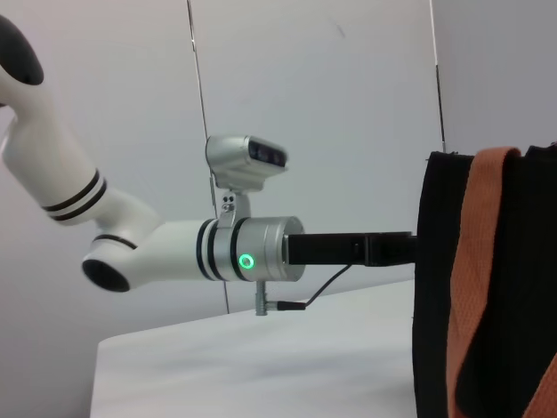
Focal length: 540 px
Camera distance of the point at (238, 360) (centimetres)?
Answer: Roughly 68.5 cm
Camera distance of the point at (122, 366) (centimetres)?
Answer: Roughly 71.0 cm
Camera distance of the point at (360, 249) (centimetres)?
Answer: Roughly 47.9 cm
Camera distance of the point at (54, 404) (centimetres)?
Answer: Roughly 81.1 cm
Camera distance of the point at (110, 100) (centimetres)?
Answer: Roughly 80.7 cm
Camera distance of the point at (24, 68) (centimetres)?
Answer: Roughly 48.1 cm
